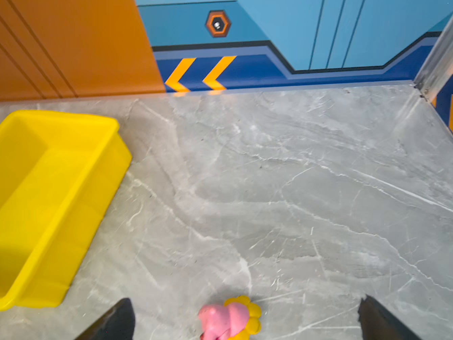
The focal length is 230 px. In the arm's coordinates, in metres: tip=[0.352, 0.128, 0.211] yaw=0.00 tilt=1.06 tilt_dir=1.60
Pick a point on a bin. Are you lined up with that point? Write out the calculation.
Bin: at (17, 200)
Going straight down, the gripper lands at: (252, 329)
Error right in the image ≈ -0.361 m
Error up in the image ≈ 0.162 m
Image right, in the arm's axes = (cos(yaw), sin(yaw)) = (cos(0.00), sin(0.00)) = (1.000, 0.000)
Image up, in the arm's axes = (-sin(yaw), cos(yaw)) = (0.000, 1.000)
Move = error right × image right + error up × image up = -0.361 × (1.000, 0.000) + 0.162 × (0.000, 1.000) = (-0.361, 0.162) m
New position = tip + move = (0.352, 0.128) + (-0.361, 0.162) = (-0.009, 0.290) m
Length of the move = √((-0.361)² + 0.162²) = 0.396 m
Lined up (within 0.02 m)? 0.396 ≥ 0.02, so no
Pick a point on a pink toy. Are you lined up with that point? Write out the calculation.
Pink toy: at (228, 323)
Going straight down, the gripper lands at: (252, 329)
Error right in the image ≈ -0.025 m
Error up in the image ≈ 0.004 m
Image right, in the arm's axes = (cos(yaw), sin(yaw)) = (cos(0.00), sin(0.00)) = (1.000, 0.000)
Image up, in the arm's axes = (-sin(yaw), cos(yaw)) = (0.000, 1.000)
Move = error right × image right + error up × image up = -0.025 × (1.000, 0.000) + 0.004 × (0.000, 1.000) = (-0.025, 0.004) m
New position = tip + move = (0.352, 0.128) + (-0.025, 0.004) = (0.327, 0.132) m
Length of the move = √((-0.025)² + 0.004²) = 0.025 m
Lined up (within 0.02 m)? 0.025 ≥ 0.02, so no
